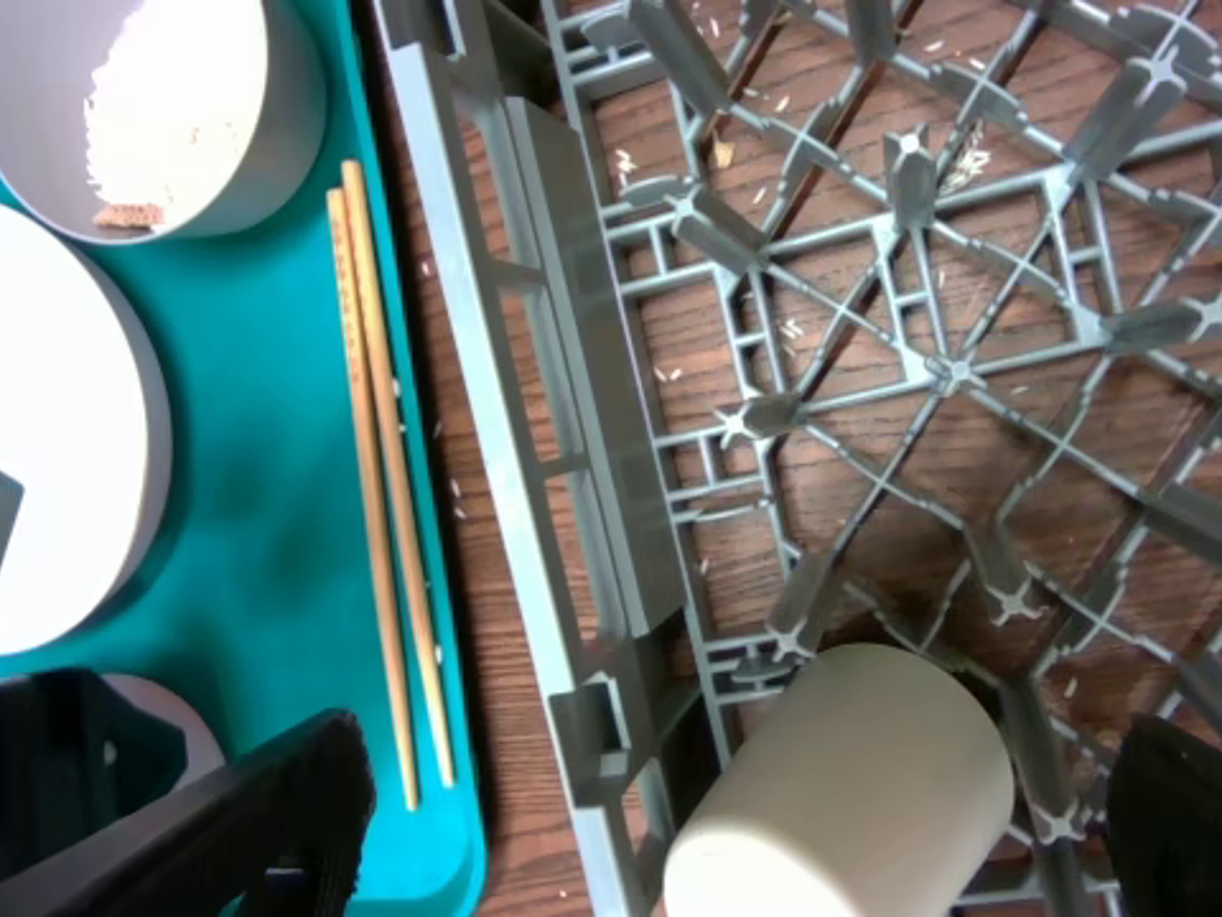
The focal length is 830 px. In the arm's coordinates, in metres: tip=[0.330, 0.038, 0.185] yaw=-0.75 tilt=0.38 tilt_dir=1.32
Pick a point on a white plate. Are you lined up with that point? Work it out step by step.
White plate: at (44, 370)
Spot straight below the gripper: (843, 512)
Offset right in the picture ≈ -0.334 m
Offset up in the picture ≈ 0.045 m
Picture right, in the arm's axes = (cos(yaw), sin(yaw)) = (cos(-0.75), sin(-0.75)) = (0.732, -0.682)
Picture up, in the arm's axes = (-sin(yaw), cos(yaw)) = (0.682, 0.732)
Move = offset right × picture right + offset up × picture up = -0.334 × (0.732, -0.682) + 0.045 × (0.682, 0.732) = (-0.214, 0.261) m
New position = tip + move = (0.330, 0.038) + (-0.214, 0.261) = (0.116, 0.299) m
Distance to move = √((-0.214)² + 0.261²) = 0.338 m
Lined up (within 0.02 m)? 0.338 ≥ 0.02, so no
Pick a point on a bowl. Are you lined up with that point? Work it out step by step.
Bowl: at (39, 42)
Spot straight below the gripper: (843, 512)
Offset right in the picture ≈ -0.284 m
Offset up in the picture ≈ 0.160 m
Picture right, in the arm's axes = (cos(yaw), sin(yaw)) = (cos(-0.75), sin(-0.75)) = (0.732, -0.682)
Picture up, in the arm's axes = (-sin(yaw), cos(yaw)) = (0.682, 0.732)
Move = offset right × picture right + offset up × picture up = -0.284 × (0.732, -0.682) + 0.160 × (0.682, 0.732) = (-0.099, 0.311) m
New position = tip + move = (0.330, 0.038) + (-0.099, 0.311) = (0.231, 0.349) m
Distance to move = √((-0.099)² + 0.311²) = 0.326 m
Lined up (within 0.02 m)? 0.326 ≥ 0.02, so no
